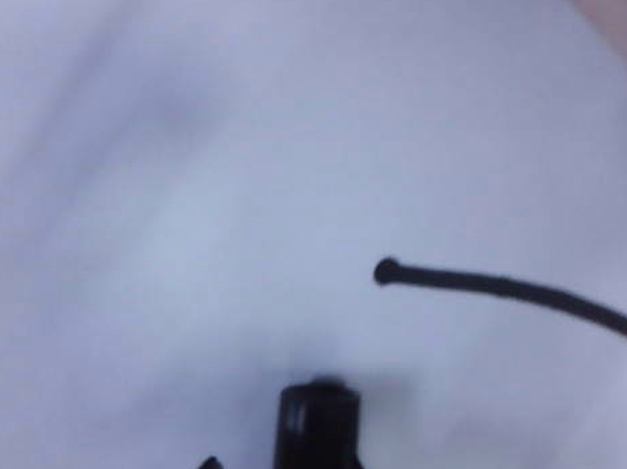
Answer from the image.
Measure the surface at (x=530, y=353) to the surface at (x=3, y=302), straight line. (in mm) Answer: Roughly 107 millimetres
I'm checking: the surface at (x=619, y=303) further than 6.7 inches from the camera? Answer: No
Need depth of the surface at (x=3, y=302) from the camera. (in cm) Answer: Roughly 13.0 centimetres
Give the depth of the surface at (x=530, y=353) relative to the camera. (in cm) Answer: Roughly 11.8 centimetres
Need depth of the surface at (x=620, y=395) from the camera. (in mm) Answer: Roughly 116 millimetres
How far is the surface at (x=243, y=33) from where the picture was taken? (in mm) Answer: Roughly 125 millimetres
